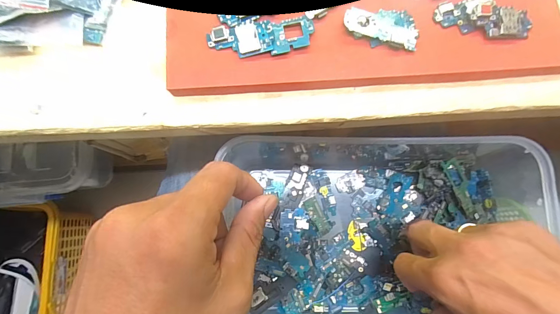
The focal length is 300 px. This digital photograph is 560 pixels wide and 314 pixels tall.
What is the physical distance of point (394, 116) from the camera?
0.185 meters

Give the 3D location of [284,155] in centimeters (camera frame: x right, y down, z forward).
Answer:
(0.4, -0.1, 29.8)

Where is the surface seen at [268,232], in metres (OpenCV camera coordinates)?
(-0.010, 0.069, 0.275)

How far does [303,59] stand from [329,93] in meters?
0.026

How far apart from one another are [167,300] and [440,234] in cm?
18.6

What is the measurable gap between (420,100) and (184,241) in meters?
0.156

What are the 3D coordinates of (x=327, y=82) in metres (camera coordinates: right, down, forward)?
(0.029, -0.045, 0.183)

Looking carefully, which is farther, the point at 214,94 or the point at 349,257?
the point at 349,257

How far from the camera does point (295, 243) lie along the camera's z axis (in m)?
0.268

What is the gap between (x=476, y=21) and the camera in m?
0.182

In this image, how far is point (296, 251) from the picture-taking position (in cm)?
26.6

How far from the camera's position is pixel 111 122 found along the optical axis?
0.182m

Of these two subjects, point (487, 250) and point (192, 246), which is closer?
point (192, 246)

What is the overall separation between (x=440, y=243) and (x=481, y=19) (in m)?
0.147

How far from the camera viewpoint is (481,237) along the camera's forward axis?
7.56 inches

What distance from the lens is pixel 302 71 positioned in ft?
0.596

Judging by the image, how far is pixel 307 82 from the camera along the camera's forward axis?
0.182 m

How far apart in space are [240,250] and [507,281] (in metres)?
0.151

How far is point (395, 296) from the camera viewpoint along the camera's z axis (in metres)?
0.279

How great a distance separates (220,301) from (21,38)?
19.1cm

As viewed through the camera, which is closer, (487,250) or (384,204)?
(487,250)

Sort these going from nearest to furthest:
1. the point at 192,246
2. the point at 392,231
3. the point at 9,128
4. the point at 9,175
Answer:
the point at 192,246
the point at 9,128
the point at 392,231
the point at 9,175

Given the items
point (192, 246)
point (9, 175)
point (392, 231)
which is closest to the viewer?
point (192, 246)
